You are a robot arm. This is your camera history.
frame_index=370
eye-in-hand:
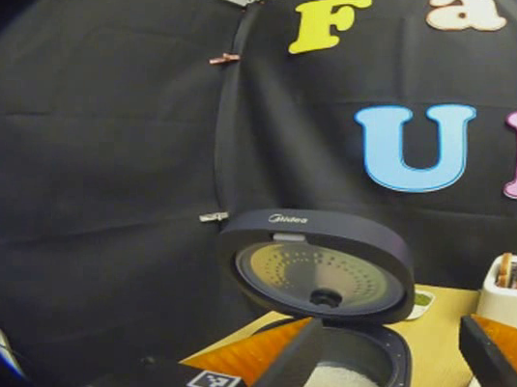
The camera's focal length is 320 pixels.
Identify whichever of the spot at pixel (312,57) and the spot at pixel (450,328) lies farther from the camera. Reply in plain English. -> Probably the spot at pixel (312,57).
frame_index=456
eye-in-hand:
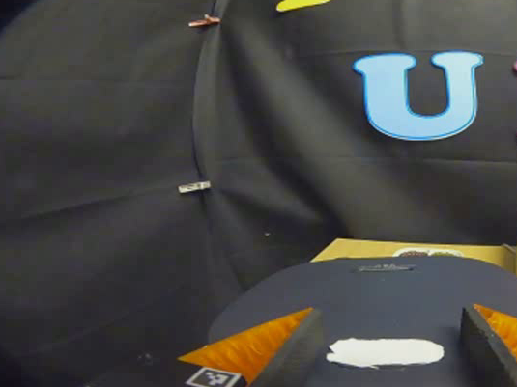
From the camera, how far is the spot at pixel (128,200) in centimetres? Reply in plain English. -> The depth is 84.6 centimeters.
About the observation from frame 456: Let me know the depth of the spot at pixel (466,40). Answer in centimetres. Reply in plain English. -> About 54.5 centimeters from the camera.
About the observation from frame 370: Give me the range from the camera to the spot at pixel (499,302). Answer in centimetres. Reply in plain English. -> Depth: 40.5 centimeters.
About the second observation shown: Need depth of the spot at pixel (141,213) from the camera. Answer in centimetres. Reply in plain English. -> Around 87.6 centimeters.
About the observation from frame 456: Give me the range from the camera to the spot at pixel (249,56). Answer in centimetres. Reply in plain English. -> The depth is 85.9 centimeters.
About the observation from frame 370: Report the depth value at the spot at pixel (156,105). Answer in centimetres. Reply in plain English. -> I'd estimate 95.7 centimeters.
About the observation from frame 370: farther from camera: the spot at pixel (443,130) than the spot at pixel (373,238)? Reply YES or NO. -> YES
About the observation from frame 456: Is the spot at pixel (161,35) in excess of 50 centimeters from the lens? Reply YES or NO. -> YES
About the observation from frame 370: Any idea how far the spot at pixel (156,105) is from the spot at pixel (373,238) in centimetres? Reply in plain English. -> Close to 91.2 centimeters.
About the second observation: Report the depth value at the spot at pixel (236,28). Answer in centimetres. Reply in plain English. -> Maybe 86.4 centimeters.
